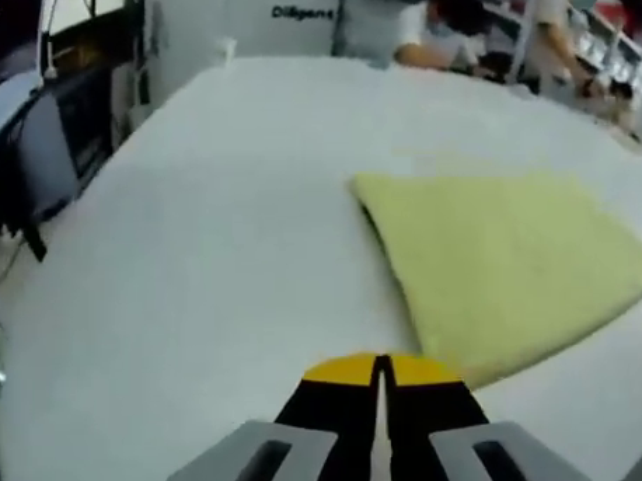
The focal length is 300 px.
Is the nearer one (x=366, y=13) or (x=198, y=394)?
(x=198, y=394)

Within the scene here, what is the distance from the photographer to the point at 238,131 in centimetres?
38.8

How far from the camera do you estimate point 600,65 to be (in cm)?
179.8

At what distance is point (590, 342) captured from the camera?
0.151 m

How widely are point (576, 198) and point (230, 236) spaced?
1.467 ft

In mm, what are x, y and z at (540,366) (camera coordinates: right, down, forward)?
(140, 89, 146)

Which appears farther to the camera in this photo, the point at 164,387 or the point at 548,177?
the point at 548,177

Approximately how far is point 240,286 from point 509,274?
0.681 ft

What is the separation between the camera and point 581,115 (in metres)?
0.986

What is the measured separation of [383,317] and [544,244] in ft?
0.629

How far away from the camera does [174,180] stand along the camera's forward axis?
0.294 m

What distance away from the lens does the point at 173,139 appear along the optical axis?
0.368 metres

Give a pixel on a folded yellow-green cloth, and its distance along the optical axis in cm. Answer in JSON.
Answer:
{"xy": [508, 265], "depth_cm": 21.4}

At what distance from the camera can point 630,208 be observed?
316 millimetres

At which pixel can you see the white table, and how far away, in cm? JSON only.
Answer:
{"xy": [201, 250], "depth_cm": 22.2}

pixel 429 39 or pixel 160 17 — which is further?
pixel 160 17

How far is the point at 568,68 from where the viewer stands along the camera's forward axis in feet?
3.083

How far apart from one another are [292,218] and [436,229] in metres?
0.125

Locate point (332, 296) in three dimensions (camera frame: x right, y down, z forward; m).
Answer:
(0.007, 0.037, 0.196)
